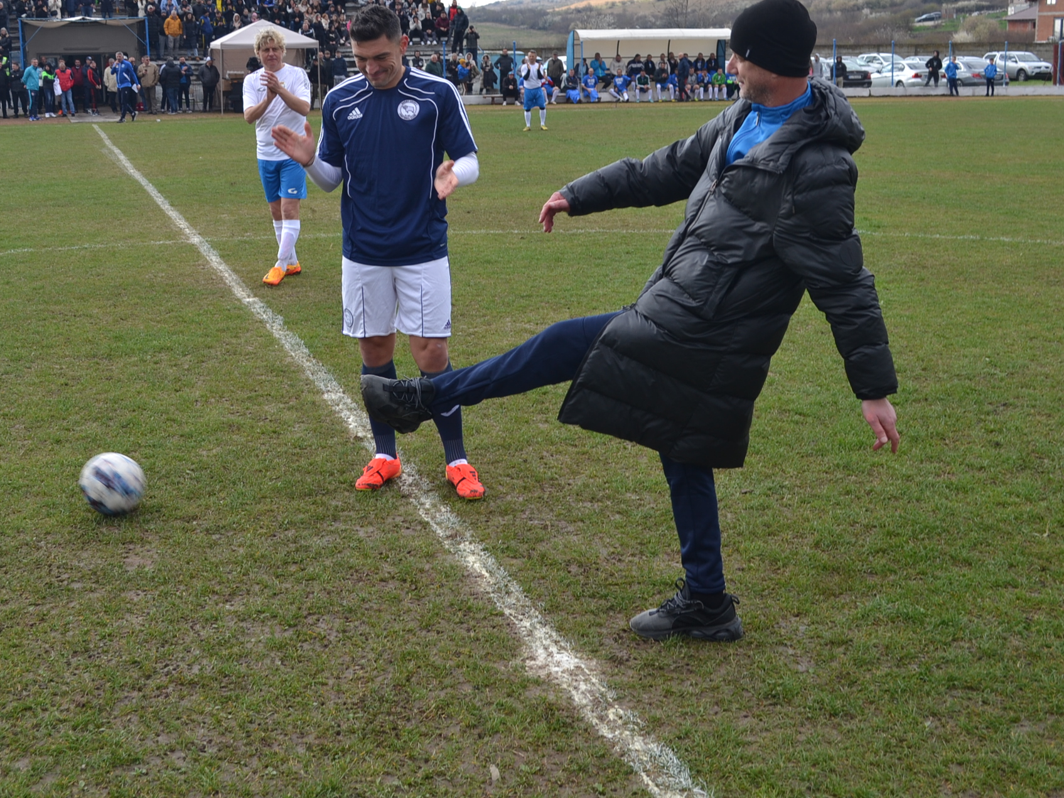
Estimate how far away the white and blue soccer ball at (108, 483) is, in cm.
477.0
